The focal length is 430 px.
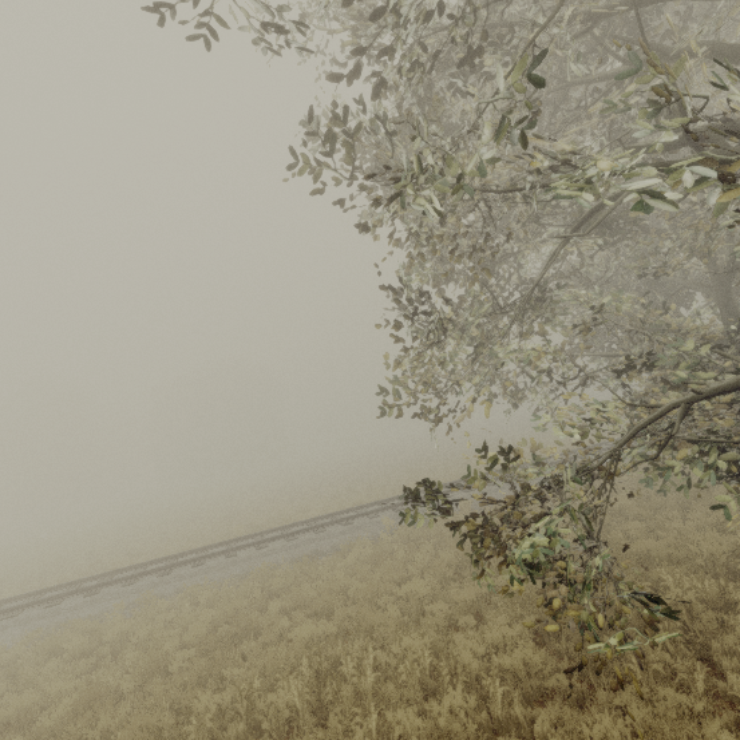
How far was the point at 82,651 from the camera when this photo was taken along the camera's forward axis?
33.3 ft

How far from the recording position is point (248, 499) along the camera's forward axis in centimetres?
3202

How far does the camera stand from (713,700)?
17.5 ft

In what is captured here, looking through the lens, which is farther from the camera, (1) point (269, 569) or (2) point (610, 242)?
(1) point (269, 569)

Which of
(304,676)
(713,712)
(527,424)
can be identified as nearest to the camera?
(713,712)

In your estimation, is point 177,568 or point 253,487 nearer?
point 177,568

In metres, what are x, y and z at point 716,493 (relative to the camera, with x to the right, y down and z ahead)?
(9.71, 3.46, 12.43)

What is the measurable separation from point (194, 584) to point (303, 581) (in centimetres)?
381

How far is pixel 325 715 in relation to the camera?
6.32 meters

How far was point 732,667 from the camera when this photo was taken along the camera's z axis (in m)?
5.91

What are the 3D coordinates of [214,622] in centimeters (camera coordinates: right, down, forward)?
(-373, 604, 1021)

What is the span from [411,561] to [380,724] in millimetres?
6594

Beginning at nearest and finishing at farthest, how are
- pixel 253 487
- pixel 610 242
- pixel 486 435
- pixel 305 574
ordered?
pixel 610 242
pixel 305 574
pixel 253 487
pixel 486 435

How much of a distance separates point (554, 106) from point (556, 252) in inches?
131

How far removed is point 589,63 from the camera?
8.68 meters

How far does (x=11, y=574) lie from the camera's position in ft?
64.8

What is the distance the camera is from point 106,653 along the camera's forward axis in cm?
998

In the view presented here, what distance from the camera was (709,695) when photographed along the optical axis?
5.79 metres

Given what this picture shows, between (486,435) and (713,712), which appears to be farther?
(486,435)
